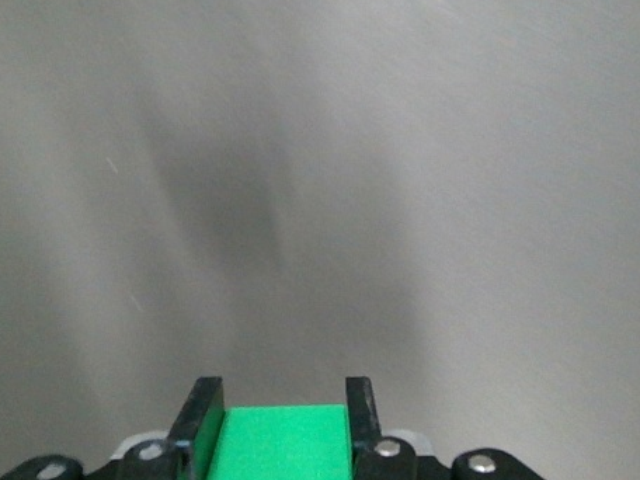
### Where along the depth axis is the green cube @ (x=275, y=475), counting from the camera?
The green cube @ (x=275, y=475) has a depth from the camera of 0.121 meters.

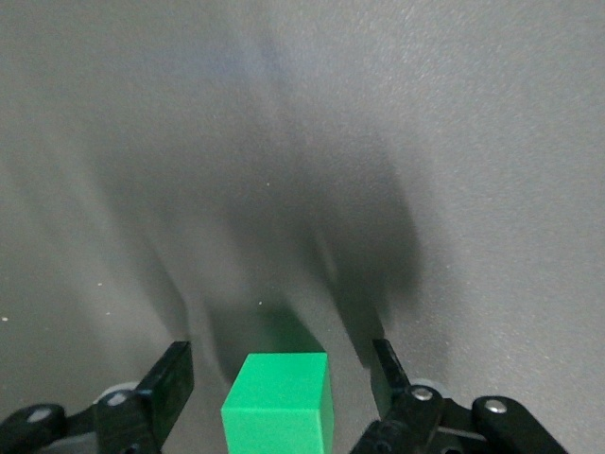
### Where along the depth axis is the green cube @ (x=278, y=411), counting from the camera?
The green cube @ (x=278, y=411) has a depth from the camera of 0.123 meters.

